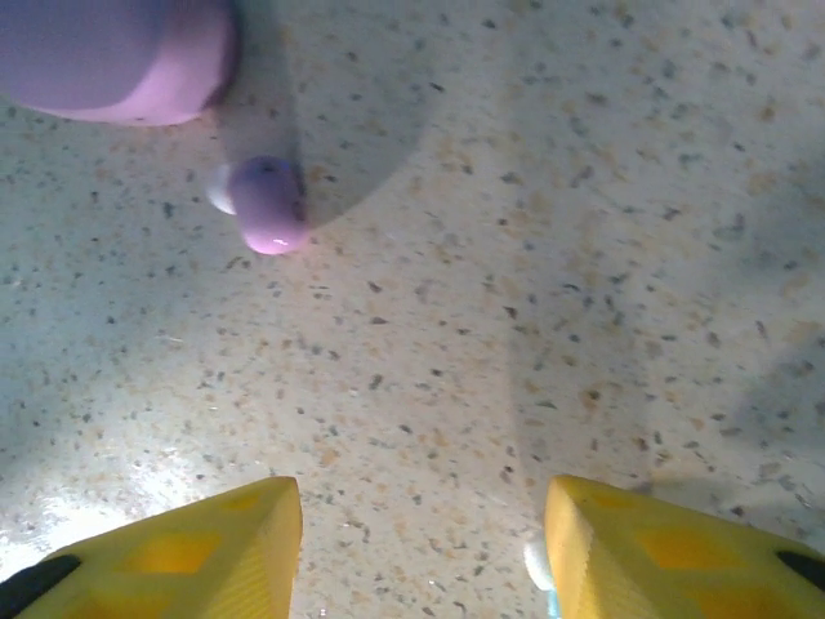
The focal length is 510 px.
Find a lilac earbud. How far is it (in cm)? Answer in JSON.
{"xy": [264, 206], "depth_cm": 10.7}
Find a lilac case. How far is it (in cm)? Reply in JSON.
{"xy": [116, 58], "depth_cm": 10.1}
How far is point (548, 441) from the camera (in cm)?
10.5
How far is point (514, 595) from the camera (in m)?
0.112
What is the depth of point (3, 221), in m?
0.159
